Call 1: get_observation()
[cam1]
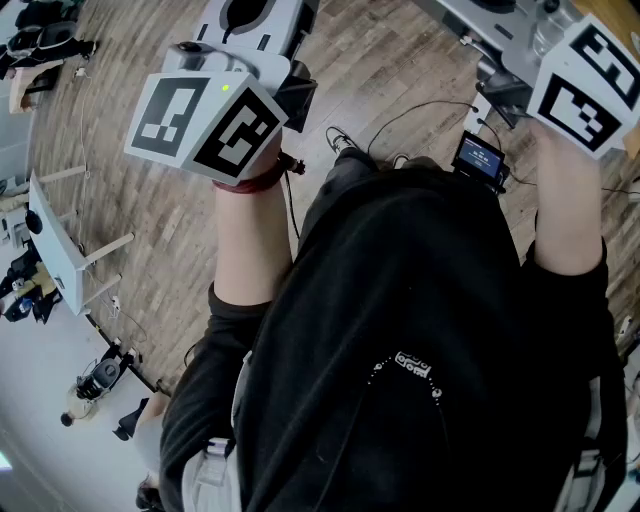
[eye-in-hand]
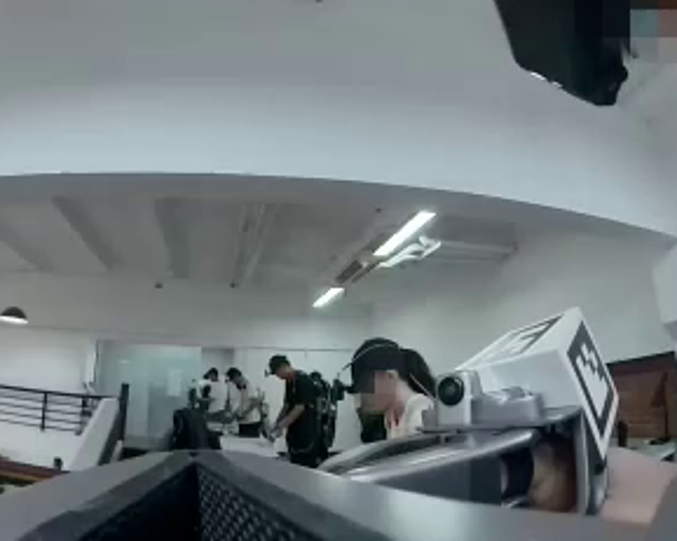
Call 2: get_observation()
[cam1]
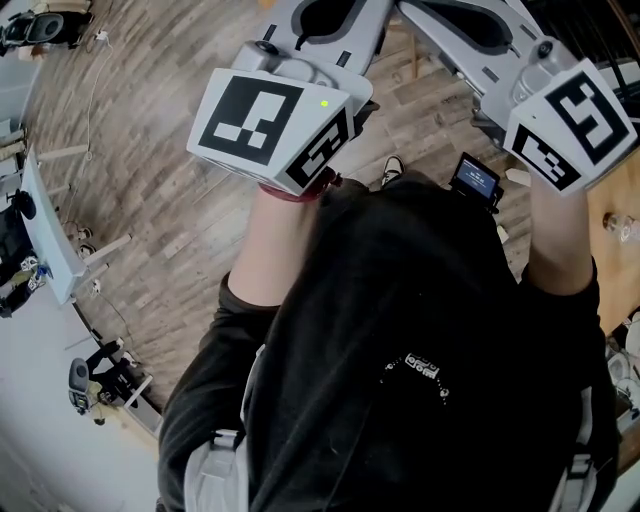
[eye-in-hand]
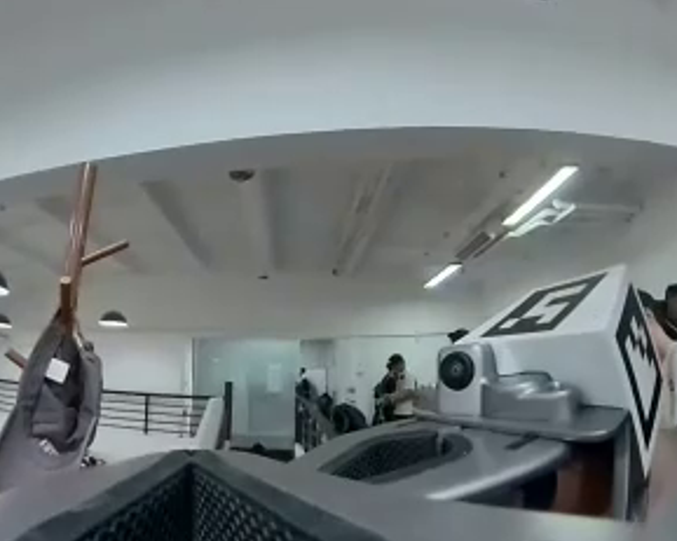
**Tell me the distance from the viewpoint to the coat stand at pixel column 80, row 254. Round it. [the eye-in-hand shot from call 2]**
I'd say 45 cm.

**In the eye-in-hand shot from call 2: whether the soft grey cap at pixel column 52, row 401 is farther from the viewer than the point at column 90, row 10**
no

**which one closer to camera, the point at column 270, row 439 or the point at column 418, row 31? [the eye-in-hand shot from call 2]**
The point at column 418, row 31 sits closer.

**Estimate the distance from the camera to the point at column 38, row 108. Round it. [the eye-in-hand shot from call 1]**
Close to 116 cm.

